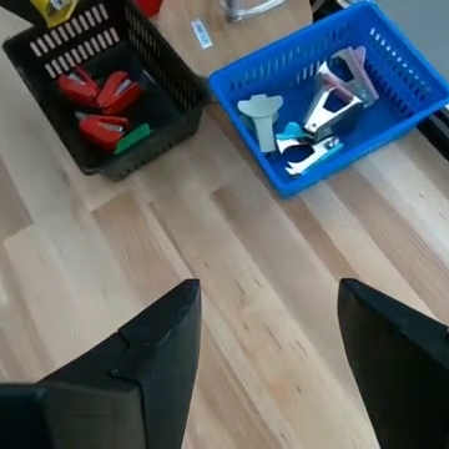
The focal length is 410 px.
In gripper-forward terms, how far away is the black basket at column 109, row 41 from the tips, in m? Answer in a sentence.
To be level with the black basket at column 109, row 41, the gripper must still advance 0.318m.
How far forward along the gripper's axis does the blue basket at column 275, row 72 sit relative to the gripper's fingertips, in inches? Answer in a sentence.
The gripper's remaining advance to be level with the blue basket at column 275, row 72 is 10.5in.
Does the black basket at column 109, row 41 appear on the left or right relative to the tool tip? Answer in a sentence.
For alignment with the black basket at column 109, row 41, the direction of travel is left.
